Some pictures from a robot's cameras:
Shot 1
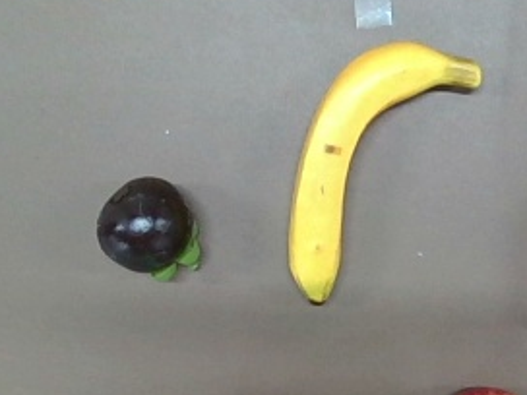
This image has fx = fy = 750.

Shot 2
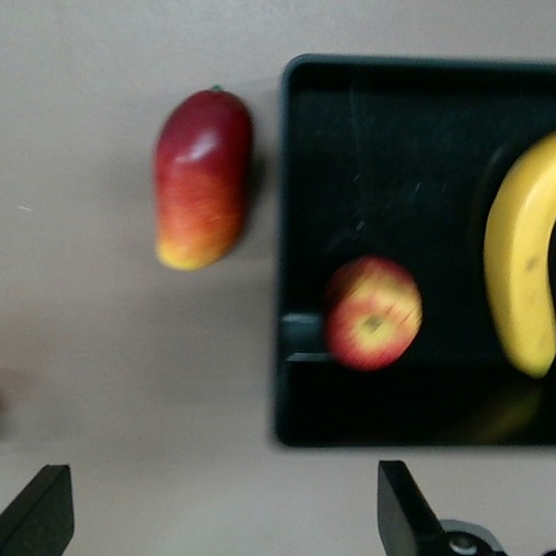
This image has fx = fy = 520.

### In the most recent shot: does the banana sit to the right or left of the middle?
right

